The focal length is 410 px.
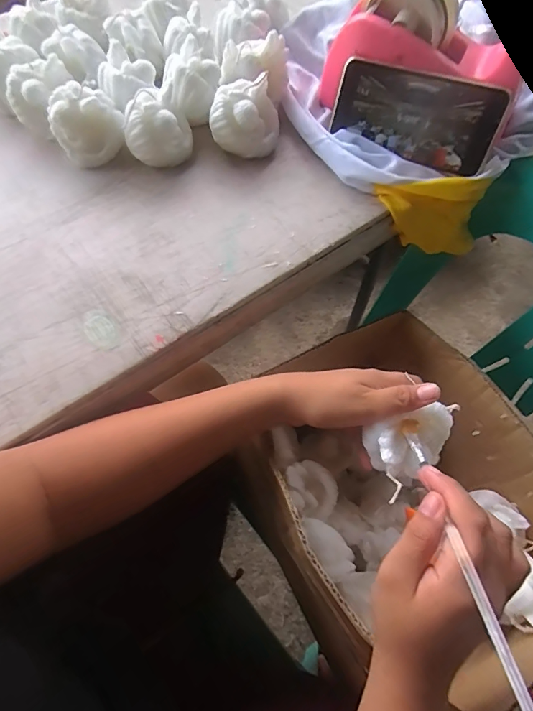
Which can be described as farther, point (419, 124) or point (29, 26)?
point (29, 26)

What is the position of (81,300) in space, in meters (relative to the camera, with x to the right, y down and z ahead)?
(-0.157, -0.047, 0.345)

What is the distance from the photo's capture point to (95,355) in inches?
12.88

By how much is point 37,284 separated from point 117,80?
223 mm

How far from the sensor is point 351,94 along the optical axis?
1.333ft

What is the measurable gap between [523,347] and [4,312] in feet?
1.899

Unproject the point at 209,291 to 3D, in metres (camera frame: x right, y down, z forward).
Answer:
(-0.050, -0.056, 0.356)

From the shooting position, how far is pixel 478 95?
0.369 m

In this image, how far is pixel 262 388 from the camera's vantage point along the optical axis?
323 millimetres

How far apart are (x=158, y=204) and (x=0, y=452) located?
255mm

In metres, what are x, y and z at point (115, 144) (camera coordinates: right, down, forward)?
(-0.151, -0.210, 0.406)

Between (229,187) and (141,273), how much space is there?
130 mm

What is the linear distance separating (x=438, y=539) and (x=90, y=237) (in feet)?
1.204

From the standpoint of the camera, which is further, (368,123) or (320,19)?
(320,19)

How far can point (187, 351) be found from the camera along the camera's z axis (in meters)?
0.349

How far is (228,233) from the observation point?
381 mm

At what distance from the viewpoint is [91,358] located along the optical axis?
0.326 metres

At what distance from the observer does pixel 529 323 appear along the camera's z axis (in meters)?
0.501

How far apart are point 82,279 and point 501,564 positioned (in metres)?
0.371

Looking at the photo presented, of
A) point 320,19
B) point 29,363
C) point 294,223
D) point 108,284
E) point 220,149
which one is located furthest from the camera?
point 320,19

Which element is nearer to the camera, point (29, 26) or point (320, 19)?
point (29, 26)

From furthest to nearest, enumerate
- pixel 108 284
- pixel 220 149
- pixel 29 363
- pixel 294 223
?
pixel 220 149 > pixel 294 223 > pixel 108 284 > pixel 29 363

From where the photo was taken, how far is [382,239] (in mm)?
426
